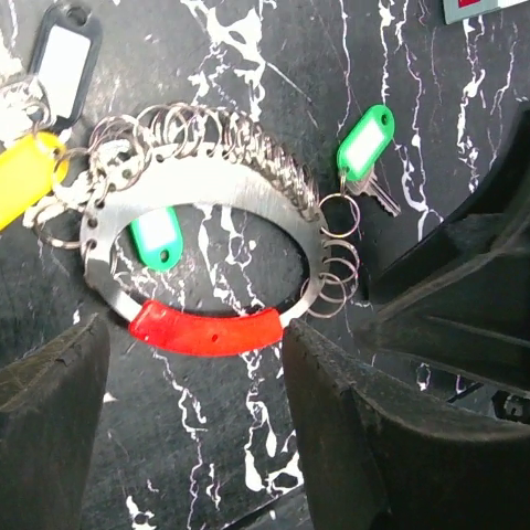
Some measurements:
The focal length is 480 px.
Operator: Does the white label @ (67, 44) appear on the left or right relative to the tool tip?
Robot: The white label @ (67, 44)? left.
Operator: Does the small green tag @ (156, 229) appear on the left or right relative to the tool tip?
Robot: The small green tag @ (156, 229)? left.
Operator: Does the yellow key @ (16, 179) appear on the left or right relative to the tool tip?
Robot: The yellow key @ (16, 179)? left.
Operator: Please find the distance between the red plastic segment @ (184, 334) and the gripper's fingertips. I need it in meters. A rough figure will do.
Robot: 0.06 meters.
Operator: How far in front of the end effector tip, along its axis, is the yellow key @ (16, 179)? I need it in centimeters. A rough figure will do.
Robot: Estimated 5 centimeters.
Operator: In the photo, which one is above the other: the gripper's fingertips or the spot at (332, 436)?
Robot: In the photo, the gripper's fingertips are above the spot at (332, 436).
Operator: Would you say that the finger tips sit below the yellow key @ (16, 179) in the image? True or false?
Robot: True.
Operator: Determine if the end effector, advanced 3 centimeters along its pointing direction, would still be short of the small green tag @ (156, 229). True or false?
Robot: True
